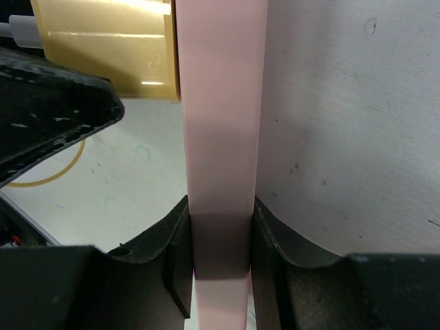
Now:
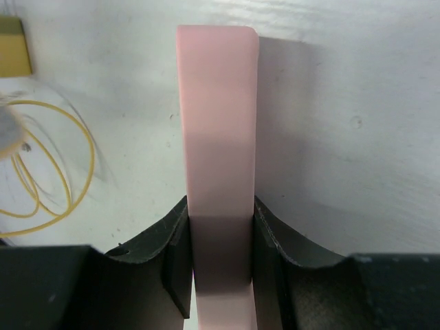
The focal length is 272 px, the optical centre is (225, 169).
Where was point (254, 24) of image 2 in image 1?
out of view
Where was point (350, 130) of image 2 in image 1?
[362, 33]
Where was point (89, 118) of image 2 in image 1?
hidden
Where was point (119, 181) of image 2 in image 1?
hidden
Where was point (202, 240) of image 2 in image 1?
on the gripper
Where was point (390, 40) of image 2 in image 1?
out of view
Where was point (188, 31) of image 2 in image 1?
out of view
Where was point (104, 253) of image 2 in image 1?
on the gripper
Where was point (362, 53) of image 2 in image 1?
out of view
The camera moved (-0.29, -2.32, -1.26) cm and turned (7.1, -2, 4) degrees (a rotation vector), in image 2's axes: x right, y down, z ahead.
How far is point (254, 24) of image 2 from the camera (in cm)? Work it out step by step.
In image 1: out of view, so can't triangulate
Depth by eye: about 11.4 cm
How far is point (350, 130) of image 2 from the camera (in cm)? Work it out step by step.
In image 1: (362, 33)
Lens distortion: small
Without the rotation = (362, 33) rotated by (-7.1, 2, -4) degrees = (358, 62)
Disparity in y = 62 - 130 = -68 px
Pixels from centre = 62 - 169 = -107 px
Depth = (focal length * move down - pixels from centre * move ahead) / disparity = (272 * (-2.32) - (-107) * (-1.26)) / (-68) = (-631.04 - 134.82) / (-68) = -765.86 / (-68) = 11.3 cm
